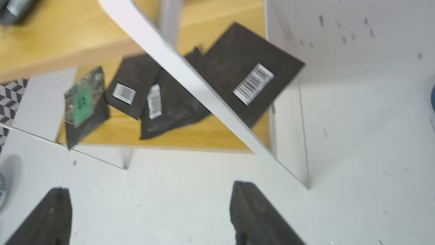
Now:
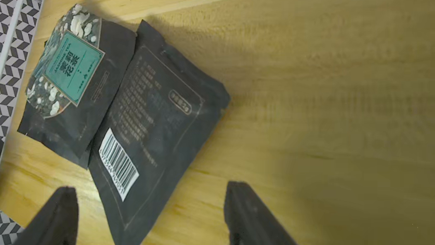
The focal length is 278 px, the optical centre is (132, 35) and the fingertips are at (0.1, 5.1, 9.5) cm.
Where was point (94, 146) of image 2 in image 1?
[5, 3]
